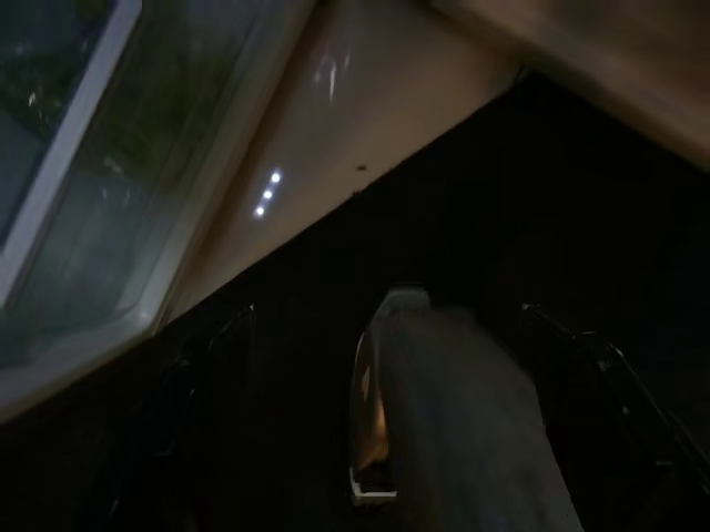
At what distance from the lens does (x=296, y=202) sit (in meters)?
0.56

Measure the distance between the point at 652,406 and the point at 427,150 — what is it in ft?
1.76

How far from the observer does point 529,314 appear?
0.342ft

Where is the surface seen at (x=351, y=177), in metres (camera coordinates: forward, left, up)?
(0.573, 0.009, 0.110)

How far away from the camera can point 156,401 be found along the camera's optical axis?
71mm

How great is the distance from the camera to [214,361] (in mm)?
84

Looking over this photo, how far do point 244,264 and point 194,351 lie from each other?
0.47m

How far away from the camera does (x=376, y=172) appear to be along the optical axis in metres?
0.57

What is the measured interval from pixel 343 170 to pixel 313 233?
3.57 inches

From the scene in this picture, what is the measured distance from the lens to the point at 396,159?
0.58 meters

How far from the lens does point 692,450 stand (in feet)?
0.22

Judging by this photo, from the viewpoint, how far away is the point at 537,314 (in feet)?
0.33

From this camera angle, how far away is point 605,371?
0.259 ft

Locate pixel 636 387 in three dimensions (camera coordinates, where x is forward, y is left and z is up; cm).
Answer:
(7.6, -4.8, -2.1)

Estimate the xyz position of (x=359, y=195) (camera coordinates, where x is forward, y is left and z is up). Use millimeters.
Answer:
(569, -2, 87)
